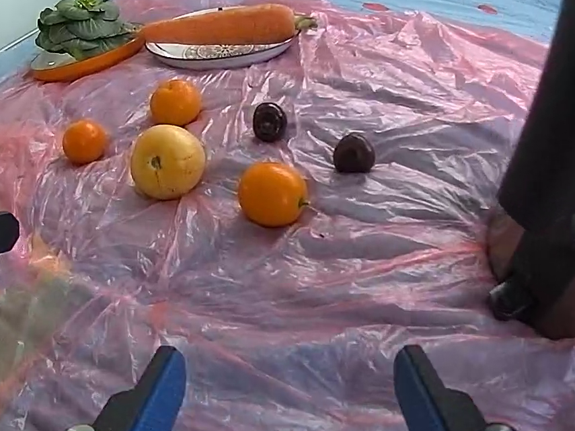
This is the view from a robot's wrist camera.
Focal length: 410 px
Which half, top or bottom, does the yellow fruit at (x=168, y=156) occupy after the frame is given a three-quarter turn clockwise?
Bottom

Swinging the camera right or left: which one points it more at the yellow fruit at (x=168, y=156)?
Left

